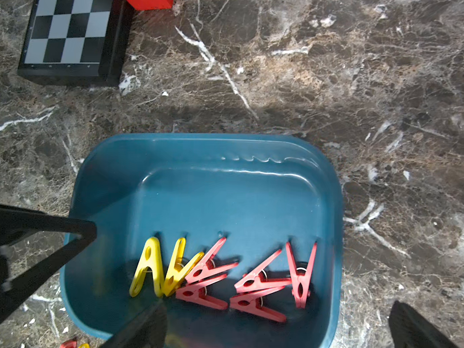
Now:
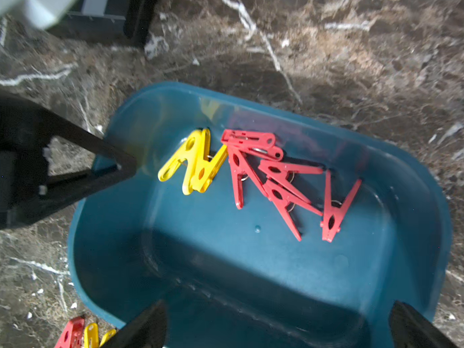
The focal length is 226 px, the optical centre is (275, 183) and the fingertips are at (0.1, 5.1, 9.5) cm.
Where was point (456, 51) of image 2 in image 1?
[378, 63]
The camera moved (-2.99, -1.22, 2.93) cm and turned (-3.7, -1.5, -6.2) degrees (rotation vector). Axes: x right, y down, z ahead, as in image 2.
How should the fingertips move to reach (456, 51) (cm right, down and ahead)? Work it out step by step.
In image 1: (378, 63)
Lens distortion: small
Corrected for the turn = (378, 63) rotated by (3.7, 1.5, 6.2) degrees = (403, 55)
Disparity in x = 403 − 456 = -53 px
Pixels from centre = 403 − 275 = 128 px
Depth = (focal length × move right − pixels from centre × move ahead) / disparity = (226 × (-2.99) − 128 × 2.93) / (-53) = (-675.74 − 375.04) / (-53) = -1050.78 / (-53) = 19.8 cm
Right of the camera ≈ 15.9 cm
Down from the camera ≈ -10.9 cm
From the fingertips = (right, down, depth) − fingertips = (15.9, -10.9, 19.8) − (0.1, 5.1, 9.5) = (15.8, -16.0, 10.3) cm
Between the fingers? no
